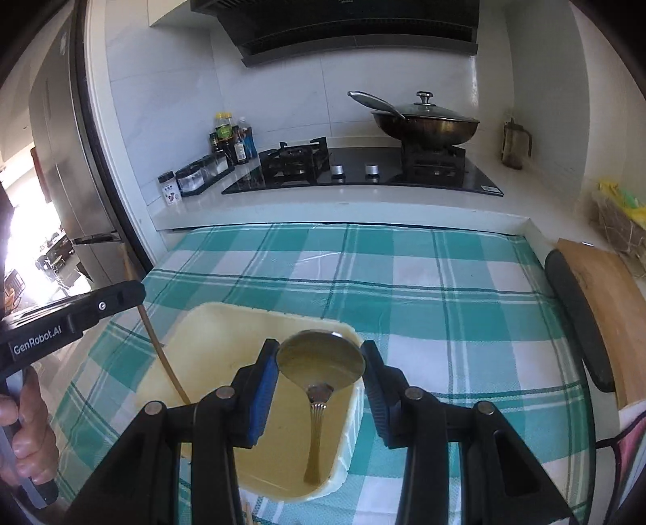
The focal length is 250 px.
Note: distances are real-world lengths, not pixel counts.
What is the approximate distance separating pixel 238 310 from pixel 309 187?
1.460ft

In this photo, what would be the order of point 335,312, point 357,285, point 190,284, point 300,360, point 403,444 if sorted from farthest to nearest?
point 190,284 > point 357,285 > point 335,312 > point 300,360 > point 403,444

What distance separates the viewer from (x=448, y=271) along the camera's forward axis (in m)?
0.370

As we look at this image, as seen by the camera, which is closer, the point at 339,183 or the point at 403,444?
the point at 403,444

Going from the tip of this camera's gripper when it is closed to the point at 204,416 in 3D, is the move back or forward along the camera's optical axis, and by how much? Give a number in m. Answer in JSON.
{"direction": "back", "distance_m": 0.066}

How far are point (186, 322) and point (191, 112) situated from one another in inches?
36.74

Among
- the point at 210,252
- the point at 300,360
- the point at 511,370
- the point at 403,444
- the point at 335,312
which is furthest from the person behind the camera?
the point at 210,252

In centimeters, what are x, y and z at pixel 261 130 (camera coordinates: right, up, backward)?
(-25.4, 65.9, -93.7)

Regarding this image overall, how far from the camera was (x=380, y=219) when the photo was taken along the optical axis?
0.485m

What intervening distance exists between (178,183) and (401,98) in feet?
2.827

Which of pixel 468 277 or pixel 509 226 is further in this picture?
pixel 509 226

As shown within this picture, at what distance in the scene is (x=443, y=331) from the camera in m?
0.290

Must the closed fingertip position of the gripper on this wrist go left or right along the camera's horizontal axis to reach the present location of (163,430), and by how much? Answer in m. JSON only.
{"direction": "left", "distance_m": 0.050}

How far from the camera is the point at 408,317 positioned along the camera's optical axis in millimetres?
318

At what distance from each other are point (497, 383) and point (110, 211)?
3.416 feet

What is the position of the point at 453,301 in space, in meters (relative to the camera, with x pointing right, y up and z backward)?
(0.196, -0.033, -0.324)

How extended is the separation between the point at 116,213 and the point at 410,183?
0.865m

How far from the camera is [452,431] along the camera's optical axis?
0.202ft

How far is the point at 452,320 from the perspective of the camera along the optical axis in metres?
0.299

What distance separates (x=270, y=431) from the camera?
0.712 feet

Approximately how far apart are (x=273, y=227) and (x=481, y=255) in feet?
1.433

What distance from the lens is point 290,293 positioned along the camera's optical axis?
387 mm

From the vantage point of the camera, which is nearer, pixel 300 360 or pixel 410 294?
pixel 300 360

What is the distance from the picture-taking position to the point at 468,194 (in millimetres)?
461

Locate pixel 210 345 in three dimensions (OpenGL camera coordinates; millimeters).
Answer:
(-100, -61, -206)

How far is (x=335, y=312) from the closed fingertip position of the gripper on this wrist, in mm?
216

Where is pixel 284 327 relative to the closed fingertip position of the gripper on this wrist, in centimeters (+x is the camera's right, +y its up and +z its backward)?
(-2.8, -0.1, -6.3)
